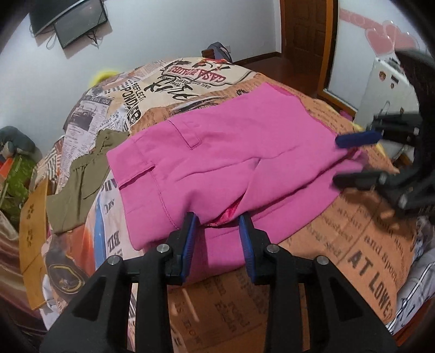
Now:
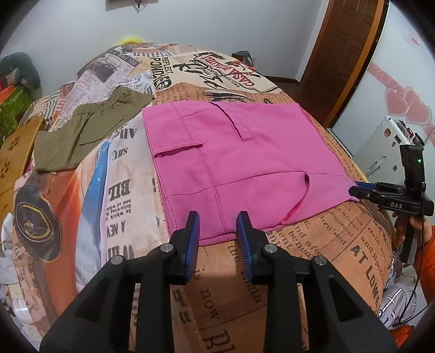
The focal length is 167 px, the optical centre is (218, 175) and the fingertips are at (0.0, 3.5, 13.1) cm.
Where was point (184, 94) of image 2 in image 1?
[151, 123]
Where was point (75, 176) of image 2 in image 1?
[86, 230]
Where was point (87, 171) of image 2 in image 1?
[94, 224]
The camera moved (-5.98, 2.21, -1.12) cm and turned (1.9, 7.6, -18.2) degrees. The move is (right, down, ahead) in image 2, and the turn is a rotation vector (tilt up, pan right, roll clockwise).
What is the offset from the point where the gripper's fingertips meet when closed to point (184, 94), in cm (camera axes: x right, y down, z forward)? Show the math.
Same point in image 1: (151, 123)
Lens distortion: large, but it has little effect on this depth
Without the rotation = (151, 123) rotated by (-1.9, -7.6, 18.2) degrees = (145, 104)
Parallax in x = 145 - 184 = -39 px
Pixels from centre = 145 - 218 = -73 px
Depth = (focal length · move right - pixels from centre · move ahead) / parallax = (167 · (-5.98) - (-73) · (-1.12)) / (-39) = (-998.66 - 81.76) / (-39) = -1080.42 / (-39) = 27.7 cm
Right of the camera ≈ -6.3 cm
Down from the camera ≈ -14.7 cm
Offset = (right, down, depth) - fingertips = (-6.3, -14.7, 27.7) - (0.0, 3.5, 13.1) = (-6.3, -18.2, 14.6) cm
Would the fingertips close on that exact spot? no
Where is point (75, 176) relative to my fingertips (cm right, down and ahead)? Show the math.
Same point in image 1: (86, 230)
Lens distortion: too large to triangulate
Estimated depth ≈ 20.0 cm
Right of the camera ≈ -23.6 cm
Down from the camera ≈ 0.2 cm
Offset = (right, down, depth) - fingertips = (-23.6, 0.2, 20.0) - (0.0, 3.5, 13.1) = (-23.6, -3.3, 6.9) cm
Would the fingertips close on that exact spot? no
